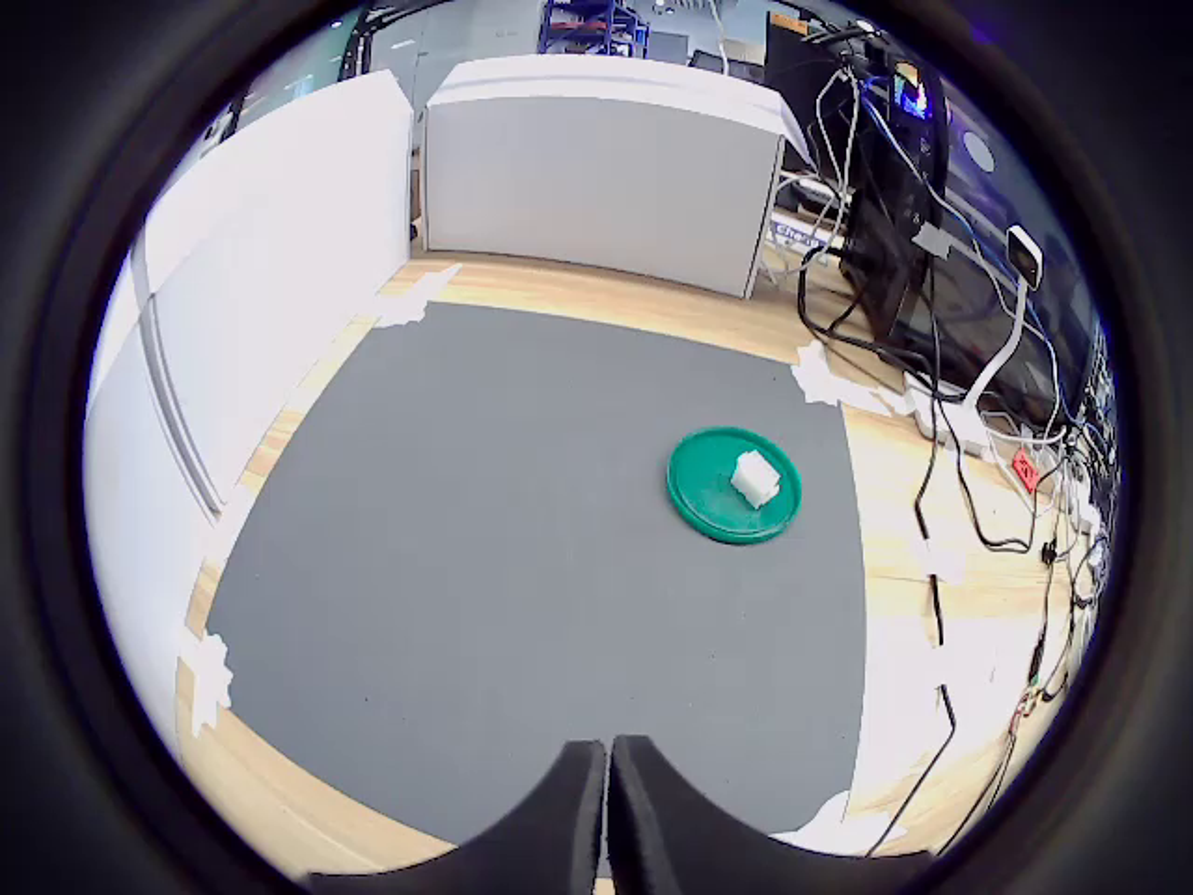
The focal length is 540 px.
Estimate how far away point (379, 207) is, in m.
0.39
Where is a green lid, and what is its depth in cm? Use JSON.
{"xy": [709, 506], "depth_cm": 30.3}
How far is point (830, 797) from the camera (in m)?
0.18
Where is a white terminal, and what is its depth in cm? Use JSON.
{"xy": [755, 478], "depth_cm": 30.2}
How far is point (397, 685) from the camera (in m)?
0.22
